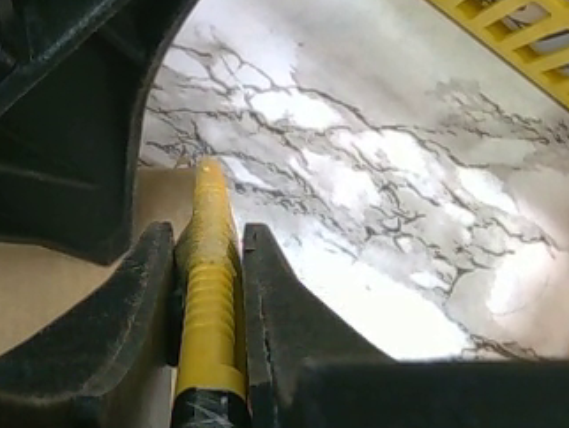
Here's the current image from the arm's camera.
nearer item, the point at (488, 11) vs the point at (225, 386) = point at (225, 386)
foreground pick, the point at (485, 96) vs the point at (313, 326) = point at (313, 326)
measured depth of the point at (324, 183) (millimeters) = 274
the point at (69, 13) camera distance (millimeters) = 122
the point at (232, 59) depth (millimeters) = 266
point-to-point distance the point at (324, 183)–the point at (488, 11) (millimeters) = 88
